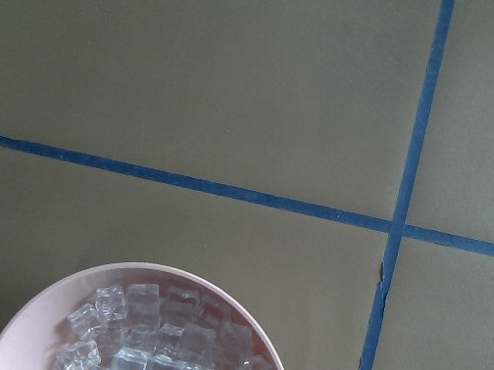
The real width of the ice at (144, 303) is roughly 0.9 in.
